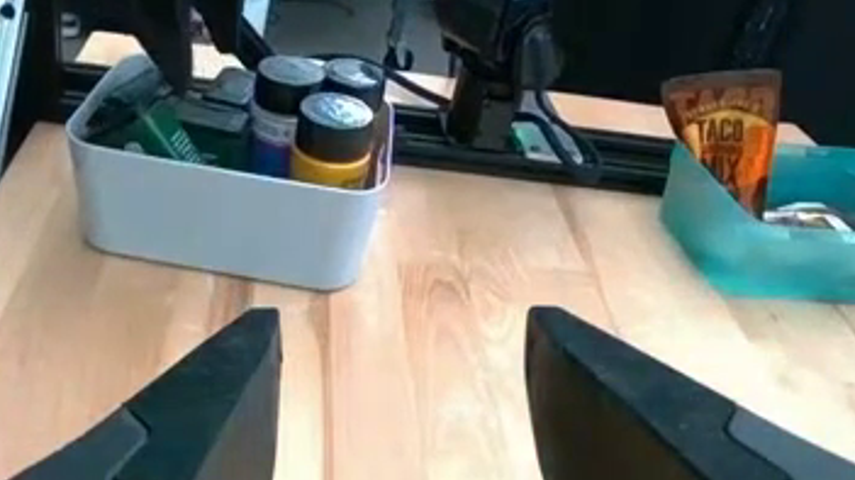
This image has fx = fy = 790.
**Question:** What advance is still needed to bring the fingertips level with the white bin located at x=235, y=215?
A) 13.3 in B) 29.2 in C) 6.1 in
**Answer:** A)

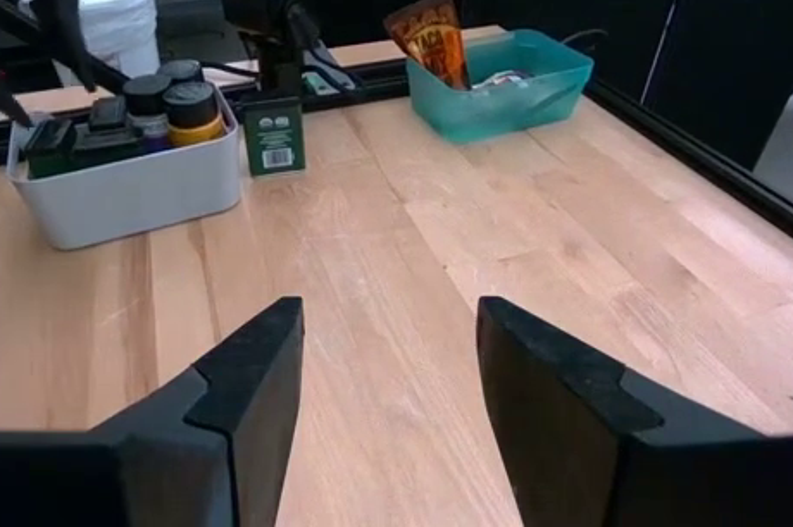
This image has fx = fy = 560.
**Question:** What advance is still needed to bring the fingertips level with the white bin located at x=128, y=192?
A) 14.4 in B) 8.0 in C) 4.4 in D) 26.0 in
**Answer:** A)

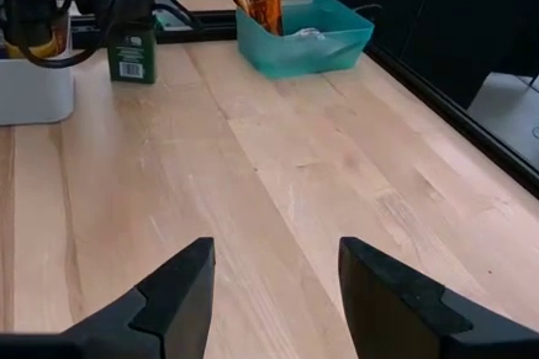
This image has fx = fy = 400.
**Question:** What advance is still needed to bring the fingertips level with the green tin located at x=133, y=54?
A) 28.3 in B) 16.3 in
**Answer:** B)

